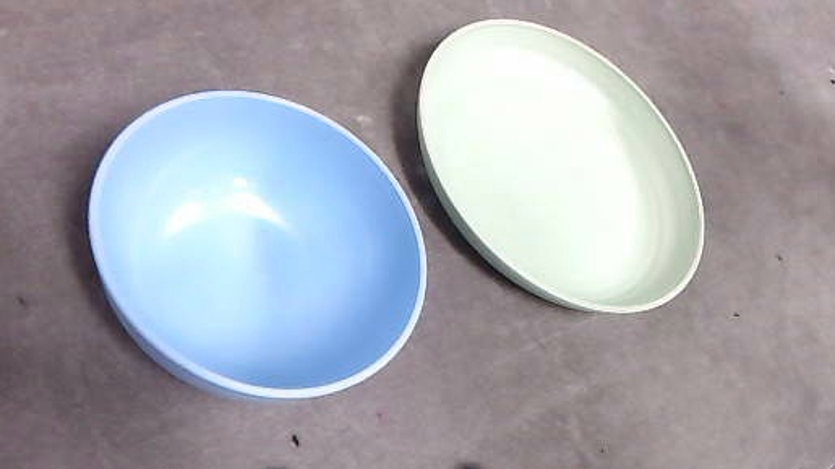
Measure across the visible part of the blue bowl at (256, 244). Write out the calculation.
Physical span ≈ 13.9 cm
Edges: (91, 245), (422, 245)
Span in pixels = 422 − 91 = 331 px
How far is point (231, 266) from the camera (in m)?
0.333
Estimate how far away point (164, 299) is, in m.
0.311
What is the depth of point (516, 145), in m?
0.451
